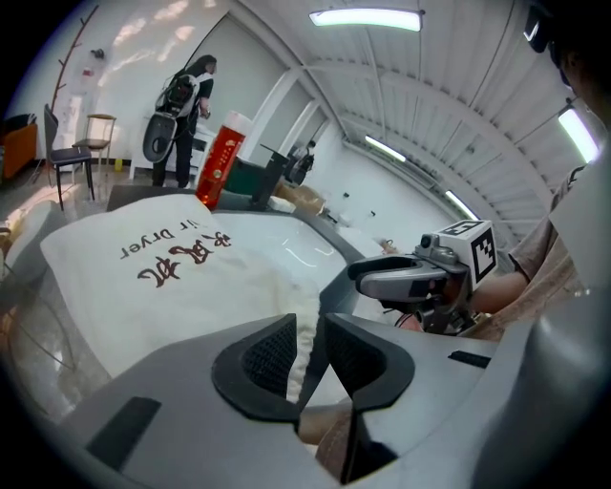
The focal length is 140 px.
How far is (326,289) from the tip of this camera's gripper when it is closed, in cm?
22.1

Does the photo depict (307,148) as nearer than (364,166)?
Yes

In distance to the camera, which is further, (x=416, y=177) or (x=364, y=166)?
(x=364, y=166)

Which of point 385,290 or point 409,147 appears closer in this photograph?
point 385,290

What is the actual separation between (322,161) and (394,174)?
2.385 m

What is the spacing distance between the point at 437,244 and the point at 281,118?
3723 mm

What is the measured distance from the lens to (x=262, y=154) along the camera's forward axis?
9.419 feet

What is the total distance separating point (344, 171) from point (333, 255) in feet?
16.541

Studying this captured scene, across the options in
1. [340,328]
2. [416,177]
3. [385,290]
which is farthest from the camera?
[416,177]

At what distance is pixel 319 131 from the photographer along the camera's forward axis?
11.620 feet

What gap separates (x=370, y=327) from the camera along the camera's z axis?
0.244 feet

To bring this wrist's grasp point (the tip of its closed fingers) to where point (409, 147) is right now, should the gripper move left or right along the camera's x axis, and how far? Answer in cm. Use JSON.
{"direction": "right", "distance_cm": 222.1}

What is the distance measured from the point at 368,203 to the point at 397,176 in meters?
1.294

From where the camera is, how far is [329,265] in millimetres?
452

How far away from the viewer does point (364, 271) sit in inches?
7.84

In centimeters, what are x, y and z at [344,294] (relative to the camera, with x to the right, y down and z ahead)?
(8.2, 12.5, 34.2)

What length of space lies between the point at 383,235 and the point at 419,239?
3.835 feet

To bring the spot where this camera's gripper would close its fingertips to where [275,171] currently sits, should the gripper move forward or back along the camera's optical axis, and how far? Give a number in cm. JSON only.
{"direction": "forward", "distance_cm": 30.3}

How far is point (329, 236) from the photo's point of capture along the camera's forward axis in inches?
25.99

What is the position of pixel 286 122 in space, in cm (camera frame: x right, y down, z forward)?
(-55.0, -278.0, 271.7)

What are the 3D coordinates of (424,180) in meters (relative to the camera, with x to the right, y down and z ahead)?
(3.249, -1.841, 3.326)

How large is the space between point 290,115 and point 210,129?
1.806 meters

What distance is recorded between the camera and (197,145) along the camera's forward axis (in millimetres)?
1421

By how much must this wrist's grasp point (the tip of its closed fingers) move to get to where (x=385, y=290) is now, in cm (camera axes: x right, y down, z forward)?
(6.7, -0.6, 2.3)

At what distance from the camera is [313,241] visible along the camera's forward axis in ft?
1.751

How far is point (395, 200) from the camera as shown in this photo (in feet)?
13.461

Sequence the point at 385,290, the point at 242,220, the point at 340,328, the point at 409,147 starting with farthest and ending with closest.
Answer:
the point at 409,147, the point at 242,220, the point at 385,290, the point at 340,328
